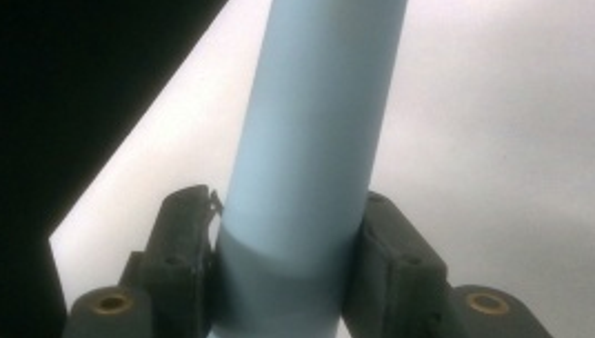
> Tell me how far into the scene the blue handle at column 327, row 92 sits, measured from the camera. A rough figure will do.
It's 83 mm away.
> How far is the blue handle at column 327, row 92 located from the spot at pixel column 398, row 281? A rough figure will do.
Straight line: 33 mm.
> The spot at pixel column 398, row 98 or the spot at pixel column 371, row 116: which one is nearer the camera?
That's the spot at pixel column 371, row 116.
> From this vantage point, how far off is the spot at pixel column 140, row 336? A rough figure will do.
60 mm, roughly.
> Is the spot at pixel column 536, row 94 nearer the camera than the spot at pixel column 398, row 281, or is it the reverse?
The spot at pixel column 398, row 281 is closer.
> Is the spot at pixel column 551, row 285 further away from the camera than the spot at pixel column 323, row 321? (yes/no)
yes
